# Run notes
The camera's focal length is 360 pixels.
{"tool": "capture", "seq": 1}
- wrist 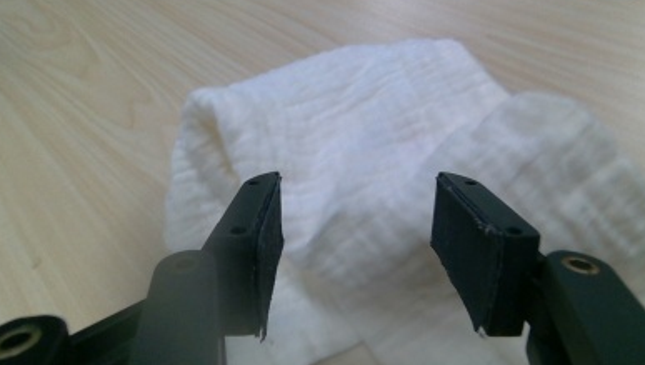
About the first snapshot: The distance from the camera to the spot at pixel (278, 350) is 15 centimetres.
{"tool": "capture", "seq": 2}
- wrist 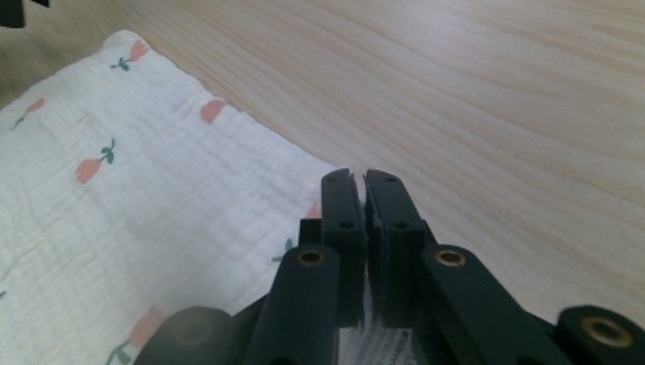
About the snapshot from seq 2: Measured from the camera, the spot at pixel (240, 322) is 6 centimetres away.
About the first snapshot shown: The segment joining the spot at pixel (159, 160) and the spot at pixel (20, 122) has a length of 13 centimetres.
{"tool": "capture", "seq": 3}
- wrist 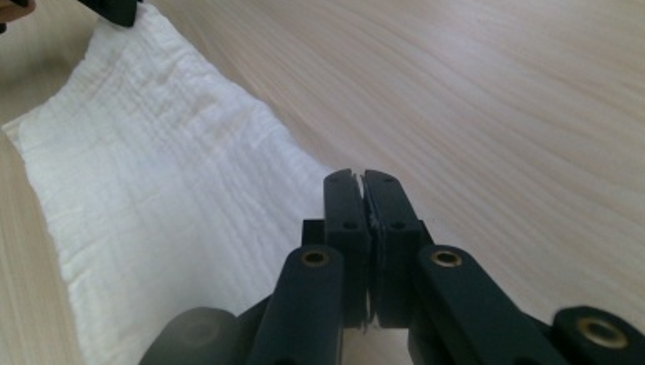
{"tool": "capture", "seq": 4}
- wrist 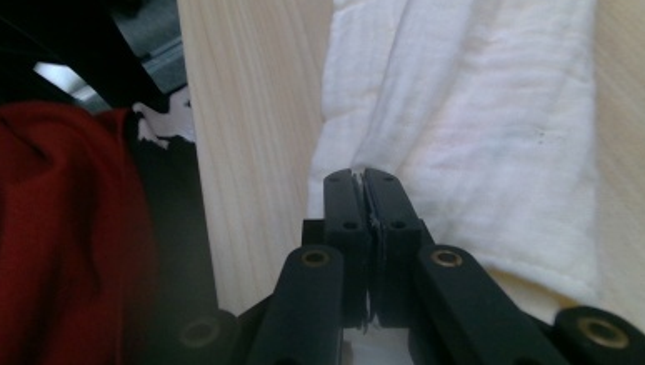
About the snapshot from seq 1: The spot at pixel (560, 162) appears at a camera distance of 11 centimetres.
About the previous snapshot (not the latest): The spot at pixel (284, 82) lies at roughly 25 centimetres from the camera.
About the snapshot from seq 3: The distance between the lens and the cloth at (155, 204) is 21 centimetres.
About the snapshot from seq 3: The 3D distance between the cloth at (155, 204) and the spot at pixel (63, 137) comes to 11 centimetres.
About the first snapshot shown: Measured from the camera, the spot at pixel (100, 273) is 19 centimetres away.
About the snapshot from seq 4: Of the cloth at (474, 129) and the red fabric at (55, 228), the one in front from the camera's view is the cloth.
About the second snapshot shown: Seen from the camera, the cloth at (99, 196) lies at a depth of 18 centimetres.
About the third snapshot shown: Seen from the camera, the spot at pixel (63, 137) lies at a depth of 26 centimetres.
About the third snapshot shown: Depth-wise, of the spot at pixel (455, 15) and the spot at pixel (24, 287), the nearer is the spot at pixel (24, 287).
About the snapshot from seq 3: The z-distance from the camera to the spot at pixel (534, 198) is 17 centimetres.
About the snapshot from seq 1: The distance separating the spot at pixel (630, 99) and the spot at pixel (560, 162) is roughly 12 centimetres.
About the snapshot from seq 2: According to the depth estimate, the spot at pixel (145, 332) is 14 centimetres from the camera.
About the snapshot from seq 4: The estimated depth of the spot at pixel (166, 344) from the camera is 5 centimetres.
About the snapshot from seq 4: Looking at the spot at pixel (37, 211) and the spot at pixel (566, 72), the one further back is the spot at pixel (37, 211).
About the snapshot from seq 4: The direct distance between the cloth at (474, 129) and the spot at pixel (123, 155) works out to 23 centimetres.
